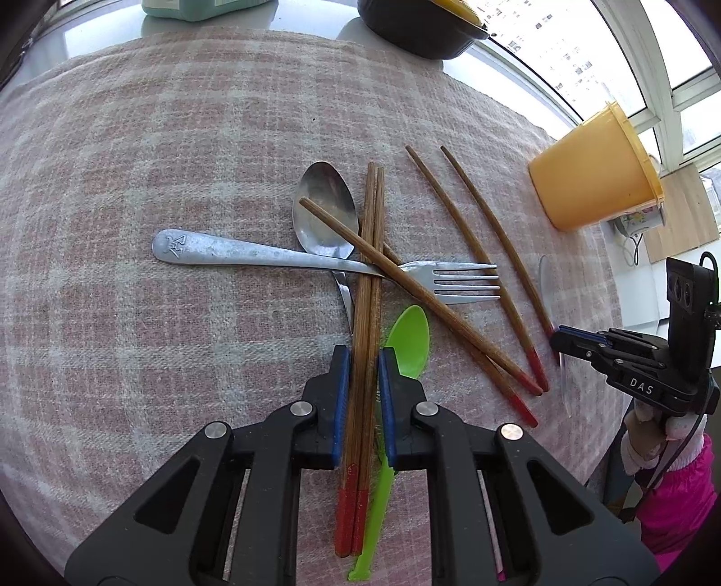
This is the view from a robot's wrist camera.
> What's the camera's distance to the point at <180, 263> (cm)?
10.5 centimetres
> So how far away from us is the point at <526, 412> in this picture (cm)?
16.8 centimetres
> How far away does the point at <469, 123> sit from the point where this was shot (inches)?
8.9 inches
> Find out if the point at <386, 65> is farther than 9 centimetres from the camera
yes
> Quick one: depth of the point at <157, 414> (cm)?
8.6 centimetres
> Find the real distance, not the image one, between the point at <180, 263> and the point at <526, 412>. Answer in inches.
9.5 inches
